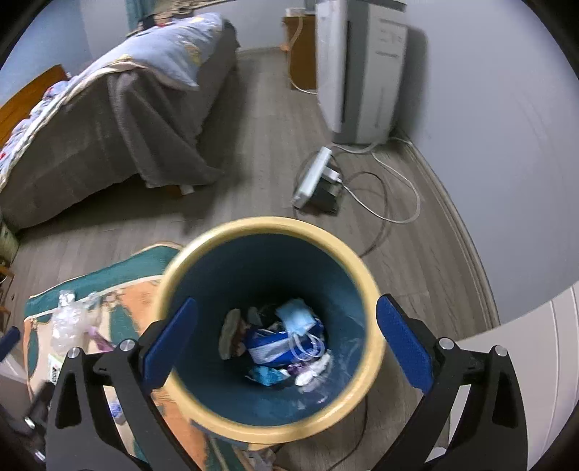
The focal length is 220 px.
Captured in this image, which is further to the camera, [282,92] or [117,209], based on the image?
[282,92]

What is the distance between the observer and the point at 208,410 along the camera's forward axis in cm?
16.4

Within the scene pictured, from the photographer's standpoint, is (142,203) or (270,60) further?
(270,60)

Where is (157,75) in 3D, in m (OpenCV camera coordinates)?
(-0.339, -0.423, 0.393)

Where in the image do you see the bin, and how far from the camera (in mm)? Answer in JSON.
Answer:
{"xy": [365, 275], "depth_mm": 228}

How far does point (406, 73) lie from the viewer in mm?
561

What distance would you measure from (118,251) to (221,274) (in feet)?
1.78

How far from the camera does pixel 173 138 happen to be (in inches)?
20.13

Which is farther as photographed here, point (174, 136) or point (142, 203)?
point (142, 203)

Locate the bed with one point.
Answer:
(108, 119)

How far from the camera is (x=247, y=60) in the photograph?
185.2cm

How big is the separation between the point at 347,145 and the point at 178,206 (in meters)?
0.65

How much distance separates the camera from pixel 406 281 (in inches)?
19.29

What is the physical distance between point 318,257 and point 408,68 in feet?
2.58

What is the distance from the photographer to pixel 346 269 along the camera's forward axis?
243mm

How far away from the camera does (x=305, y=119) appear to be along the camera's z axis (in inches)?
36.40

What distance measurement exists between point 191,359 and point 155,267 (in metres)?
0.14

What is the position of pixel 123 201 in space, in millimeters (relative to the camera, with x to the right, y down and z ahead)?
(-653, -143, 709)

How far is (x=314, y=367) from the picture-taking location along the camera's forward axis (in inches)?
14.41
